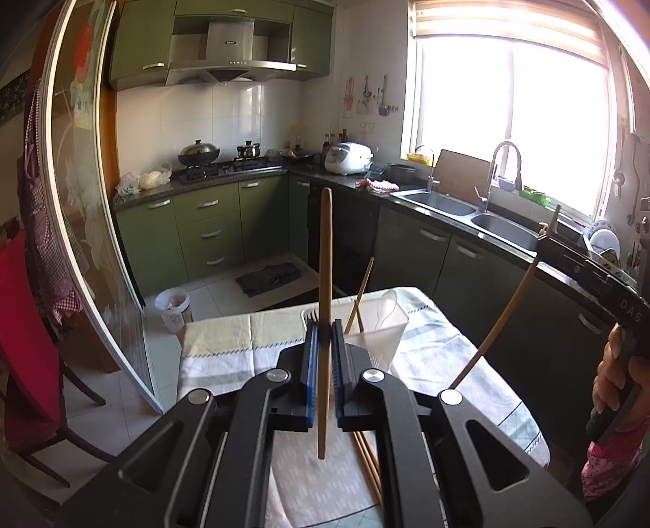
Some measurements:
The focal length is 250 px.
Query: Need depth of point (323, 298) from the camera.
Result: about 12.2 cm
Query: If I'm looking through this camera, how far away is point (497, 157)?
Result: about 112.4 cm
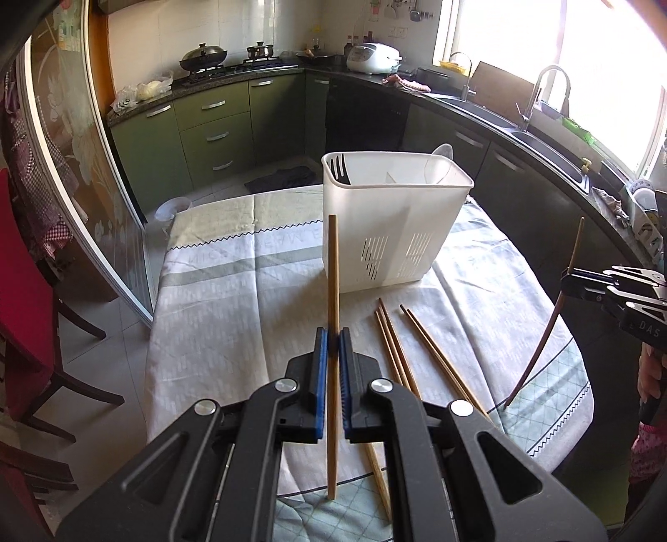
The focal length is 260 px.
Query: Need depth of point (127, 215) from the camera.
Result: about 106.0 cm
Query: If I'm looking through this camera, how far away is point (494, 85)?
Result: about 86.4 cm
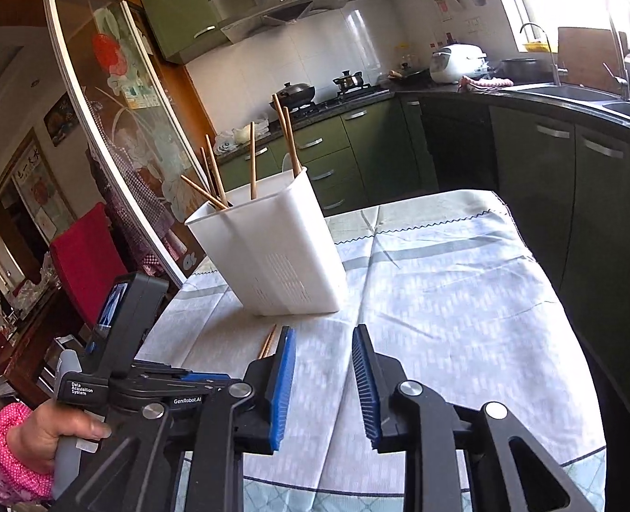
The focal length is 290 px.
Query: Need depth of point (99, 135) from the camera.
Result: about 71.1 cm
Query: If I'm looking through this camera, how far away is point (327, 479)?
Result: about 17.0 cm
